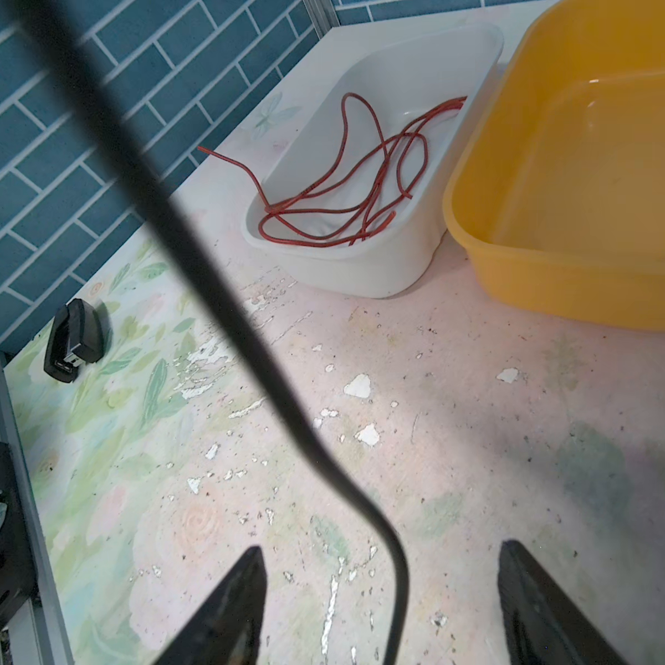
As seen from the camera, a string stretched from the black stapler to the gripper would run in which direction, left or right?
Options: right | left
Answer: right
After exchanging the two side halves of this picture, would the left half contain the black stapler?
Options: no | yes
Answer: no
